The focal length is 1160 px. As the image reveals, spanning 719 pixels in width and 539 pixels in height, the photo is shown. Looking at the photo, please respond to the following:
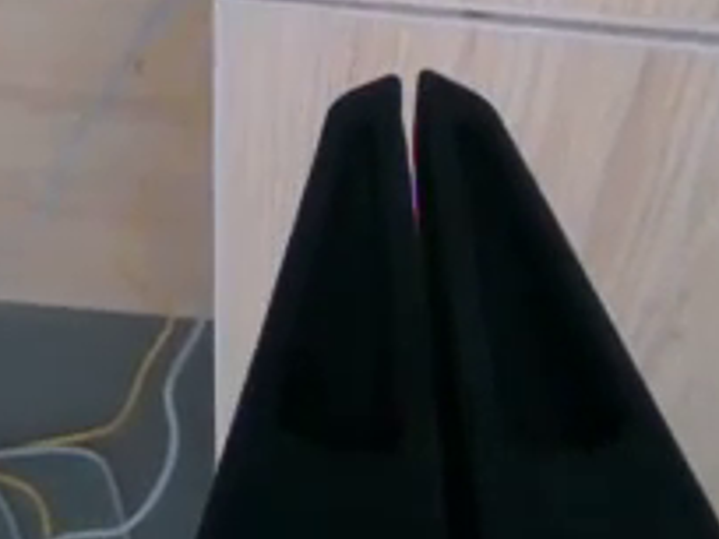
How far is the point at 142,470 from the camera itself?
118.8 cm

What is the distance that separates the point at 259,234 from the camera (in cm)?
50.4

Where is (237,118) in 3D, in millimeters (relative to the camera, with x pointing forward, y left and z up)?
(453, 47, 60)

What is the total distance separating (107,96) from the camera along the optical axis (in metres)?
1.080

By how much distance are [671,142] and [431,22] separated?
0.352 feet

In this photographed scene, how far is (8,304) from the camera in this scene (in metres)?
1.296

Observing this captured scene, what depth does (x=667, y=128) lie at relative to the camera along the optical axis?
1.440 ft

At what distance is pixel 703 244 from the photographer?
0.485 meters

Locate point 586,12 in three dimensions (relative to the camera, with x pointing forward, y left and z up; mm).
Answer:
(400, -80, 90)

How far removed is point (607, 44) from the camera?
41.0 centimetres

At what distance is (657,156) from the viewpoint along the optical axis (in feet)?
1.473

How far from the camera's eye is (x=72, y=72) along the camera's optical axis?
1060 millimetres

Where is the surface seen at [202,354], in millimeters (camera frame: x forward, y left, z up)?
(1277, 169, -90)
